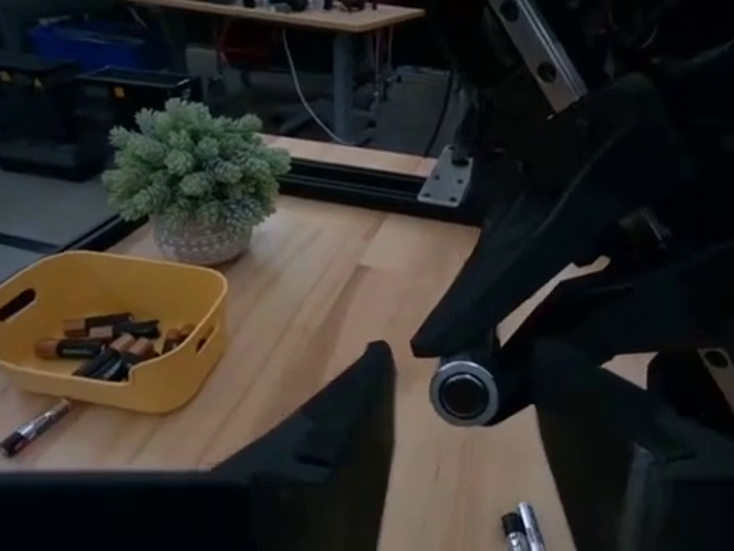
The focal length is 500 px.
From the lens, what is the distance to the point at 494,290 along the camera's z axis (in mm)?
107

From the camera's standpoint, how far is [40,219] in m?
2.247

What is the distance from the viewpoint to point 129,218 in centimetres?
42.9

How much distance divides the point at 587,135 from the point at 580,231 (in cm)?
2.6

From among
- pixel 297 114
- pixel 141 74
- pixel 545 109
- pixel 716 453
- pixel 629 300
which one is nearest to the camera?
pixel 716 453

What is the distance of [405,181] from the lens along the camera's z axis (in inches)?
24.60

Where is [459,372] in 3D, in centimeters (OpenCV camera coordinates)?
(1.9, 2.0, 10.1)

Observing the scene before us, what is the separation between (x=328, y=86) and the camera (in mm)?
2850

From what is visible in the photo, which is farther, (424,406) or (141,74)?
(141,74)

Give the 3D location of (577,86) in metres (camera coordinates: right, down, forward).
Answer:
(0.059, -0.053, 0.134)

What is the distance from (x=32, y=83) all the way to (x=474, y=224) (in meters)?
2.540

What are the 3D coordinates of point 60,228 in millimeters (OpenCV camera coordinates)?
(-1281, -196, 2188)

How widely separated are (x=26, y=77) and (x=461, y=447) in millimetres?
2746

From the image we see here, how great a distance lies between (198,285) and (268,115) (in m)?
2.924

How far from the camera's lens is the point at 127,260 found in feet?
1.317

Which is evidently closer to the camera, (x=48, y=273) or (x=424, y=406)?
(x=424, y=406)

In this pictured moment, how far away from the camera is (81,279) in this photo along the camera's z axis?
0.416 meters

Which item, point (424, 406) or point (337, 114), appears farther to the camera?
point (337, 114)

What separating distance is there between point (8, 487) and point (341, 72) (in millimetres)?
2818

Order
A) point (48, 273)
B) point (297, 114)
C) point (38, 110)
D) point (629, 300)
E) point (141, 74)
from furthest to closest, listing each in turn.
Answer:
point (297, 114)
point (38, 110)
point (141, 74)
point (48, 273)
point (629, 300)

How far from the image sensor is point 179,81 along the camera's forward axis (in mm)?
2198

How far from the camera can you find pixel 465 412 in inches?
3.98

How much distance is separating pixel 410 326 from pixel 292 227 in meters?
0.206
